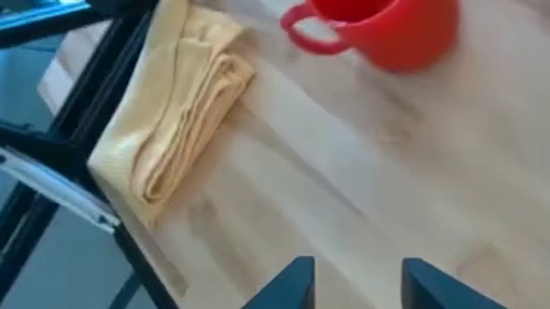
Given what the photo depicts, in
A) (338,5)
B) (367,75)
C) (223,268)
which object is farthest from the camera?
(223,268)

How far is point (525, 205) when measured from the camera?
29.2cm

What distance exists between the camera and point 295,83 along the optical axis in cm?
43.5

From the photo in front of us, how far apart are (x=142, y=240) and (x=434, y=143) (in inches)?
12.51

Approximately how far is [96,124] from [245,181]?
0.775 ft

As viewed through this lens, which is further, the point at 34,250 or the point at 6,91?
the point at 6,91

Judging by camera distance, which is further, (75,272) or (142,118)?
(75,272)

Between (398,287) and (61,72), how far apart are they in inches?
21.83

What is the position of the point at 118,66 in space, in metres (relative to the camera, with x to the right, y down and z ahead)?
(-0.177, -0.099, 0.583)

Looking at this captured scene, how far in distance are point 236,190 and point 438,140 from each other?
191 millimetres

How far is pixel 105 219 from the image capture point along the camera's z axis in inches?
21.45

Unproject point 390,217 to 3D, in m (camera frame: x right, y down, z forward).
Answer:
(0.085, 0.046, 0.347)

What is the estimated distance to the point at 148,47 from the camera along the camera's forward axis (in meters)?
0.54

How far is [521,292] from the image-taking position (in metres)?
0.28

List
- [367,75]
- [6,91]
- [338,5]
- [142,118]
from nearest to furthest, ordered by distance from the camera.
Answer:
[338,5] < [367,75] < [142,118] < [6,91]

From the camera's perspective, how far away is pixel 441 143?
0.34m

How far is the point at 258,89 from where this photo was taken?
1.510ft

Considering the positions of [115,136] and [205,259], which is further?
[115,136]

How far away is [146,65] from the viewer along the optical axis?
0.53 m

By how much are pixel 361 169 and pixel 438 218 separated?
0.242 ft

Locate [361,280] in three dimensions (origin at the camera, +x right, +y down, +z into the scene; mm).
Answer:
(65, 94, 347)

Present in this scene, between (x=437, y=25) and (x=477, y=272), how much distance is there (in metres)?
0.17

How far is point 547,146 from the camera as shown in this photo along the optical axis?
0.963 ft
